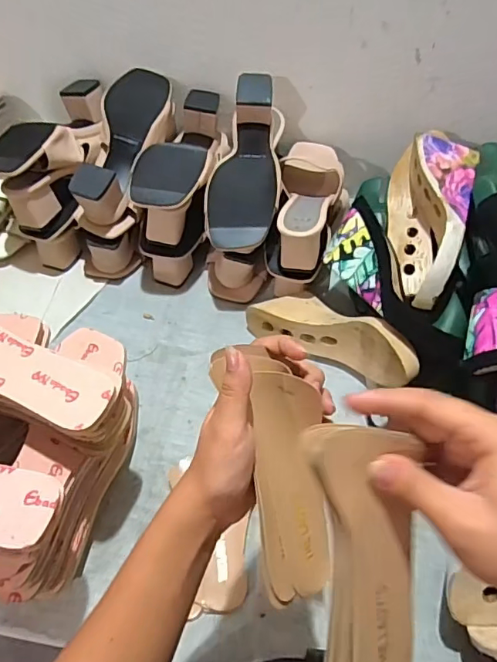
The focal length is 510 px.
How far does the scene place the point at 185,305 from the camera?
73.0cm

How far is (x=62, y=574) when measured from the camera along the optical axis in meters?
0.485

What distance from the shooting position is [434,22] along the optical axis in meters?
0.620

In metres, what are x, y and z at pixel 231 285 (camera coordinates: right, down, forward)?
(-0.023, -0.065, 0.716)

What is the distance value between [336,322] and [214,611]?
1.125 ft

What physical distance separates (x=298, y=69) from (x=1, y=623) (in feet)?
2.440

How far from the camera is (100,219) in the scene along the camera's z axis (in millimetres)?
676

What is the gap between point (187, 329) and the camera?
70.9 cm

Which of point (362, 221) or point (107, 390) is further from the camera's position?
point (362, 221)

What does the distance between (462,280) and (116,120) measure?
19.64 inches

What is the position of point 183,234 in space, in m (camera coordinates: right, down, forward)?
(-0.087, -0.130, 0.681)

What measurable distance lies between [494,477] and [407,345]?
1.125 ft

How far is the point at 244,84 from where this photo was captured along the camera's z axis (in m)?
0.676

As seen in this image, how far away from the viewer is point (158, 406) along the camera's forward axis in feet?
2.125

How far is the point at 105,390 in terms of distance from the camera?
17.56 inches

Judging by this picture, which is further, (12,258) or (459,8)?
(12,258)

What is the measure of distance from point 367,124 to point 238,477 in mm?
619

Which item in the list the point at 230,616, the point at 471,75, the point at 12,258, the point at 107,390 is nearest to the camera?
the point at 107,390

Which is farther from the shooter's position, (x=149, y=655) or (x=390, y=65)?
(x=390, y=65)

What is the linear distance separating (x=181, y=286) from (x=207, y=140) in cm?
21.9

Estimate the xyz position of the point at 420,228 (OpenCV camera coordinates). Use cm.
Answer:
(22.9, -13.6, 67.5)

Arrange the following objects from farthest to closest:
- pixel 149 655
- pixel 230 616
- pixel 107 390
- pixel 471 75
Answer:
1. pixel 471 75
2. pixel 230 616
3. pixel 107 390
4. pixel 149 655

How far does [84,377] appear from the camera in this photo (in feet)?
1.486
